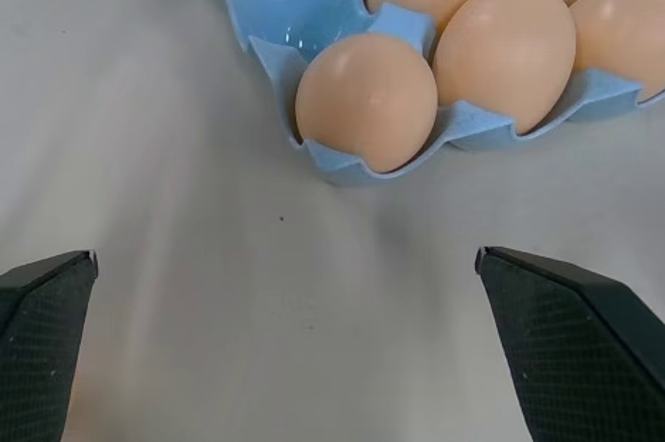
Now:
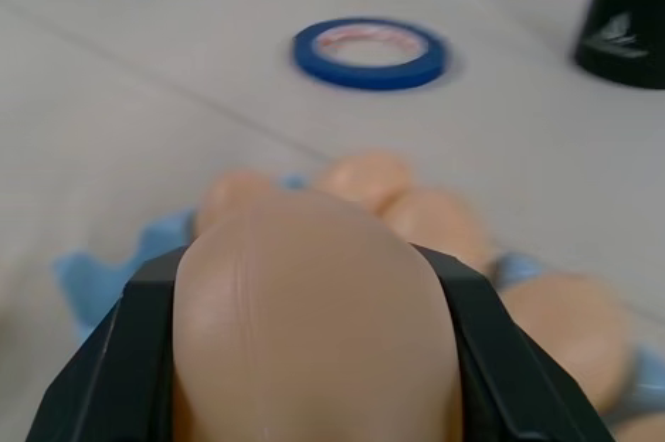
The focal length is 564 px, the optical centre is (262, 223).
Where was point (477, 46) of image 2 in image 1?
out of view
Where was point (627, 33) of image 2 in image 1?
out of view
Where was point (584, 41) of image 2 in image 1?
out of view
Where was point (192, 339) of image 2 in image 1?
moved
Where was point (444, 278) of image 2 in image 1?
on the gripper
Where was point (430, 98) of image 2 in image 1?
out of view
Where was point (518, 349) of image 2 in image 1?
on the gripper
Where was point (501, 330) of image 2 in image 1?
on the gripper
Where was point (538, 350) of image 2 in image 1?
on the gripper
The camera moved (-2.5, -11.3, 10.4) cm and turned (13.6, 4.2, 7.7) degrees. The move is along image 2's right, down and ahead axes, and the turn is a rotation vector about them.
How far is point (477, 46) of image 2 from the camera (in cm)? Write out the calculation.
Same point in image 1: out of view, so can't triangulate
Depth by eye ~ 42.5 cm
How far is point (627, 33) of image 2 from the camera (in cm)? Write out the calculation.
Same point in image 1: out of view, so can't triangulate
Depth by eye ~ 36.9 cm
